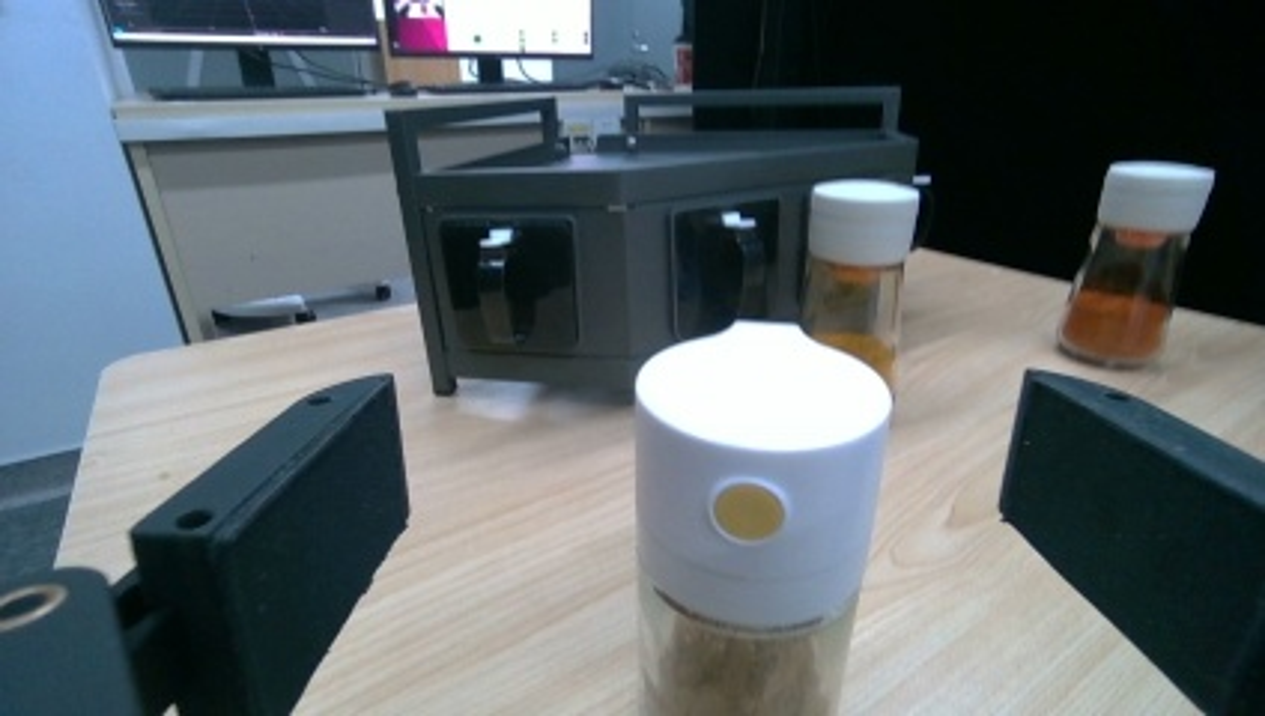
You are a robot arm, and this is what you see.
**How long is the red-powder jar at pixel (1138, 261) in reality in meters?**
0.161

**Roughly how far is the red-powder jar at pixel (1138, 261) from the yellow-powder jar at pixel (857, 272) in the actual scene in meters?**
0.284

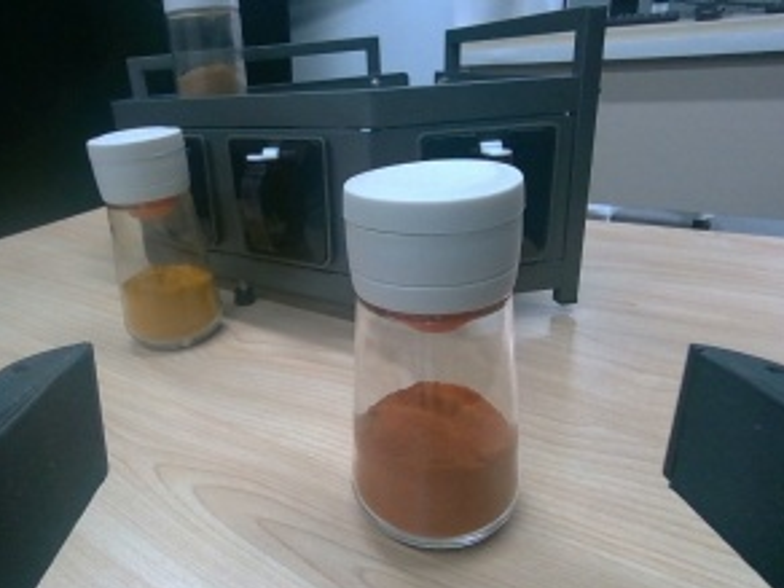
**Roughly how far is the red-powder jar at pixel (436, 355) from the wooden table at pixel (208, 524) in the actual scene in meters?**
0.139

